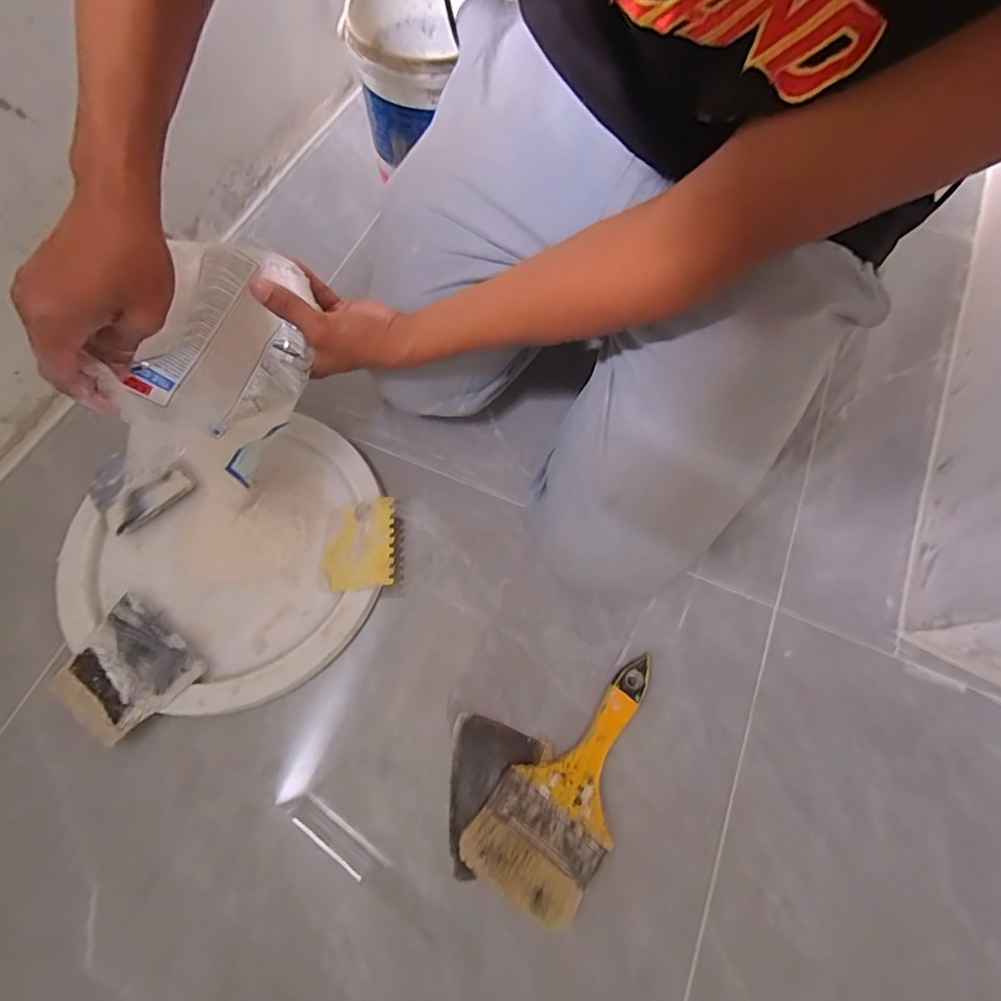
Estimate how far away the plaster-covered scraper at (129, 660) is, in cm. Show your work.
Opposite edges: (75, 720), (173, 627)
Real size across the line of sight ≈ 11.8 cm
Size in pixels = sqrt((173 - 75)^2 + (720 - 627)^2) = 135 px
Focal length ≈ 530 px
Depth = focal length * real size / size in pixels = 530 * 11.8 / 135 = 46.3 cm
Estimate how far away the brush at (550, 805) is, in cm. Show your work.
Opposite edges: (623, 665), (567, 925)
Real size across the line of sight ≈ 22.0 cm
Size in pixels = sqrt((623 - 567)^2 + (925 - 665)^2) = 266 px
Depth = focal length * real size / size in pixels = 530 * 22.0 / 266 = 43.8 cm
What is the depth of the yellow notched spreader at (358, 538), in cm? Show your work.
Opposite edges: (358, 502), (358, 591)
Real size across the line of sight ≈ 8.6 cm
Size in pixels = 591 - 502 = 89 px
Depth = focal length * real size / size in pixels = 530 * 8.6 / 89 = 51.2 cm
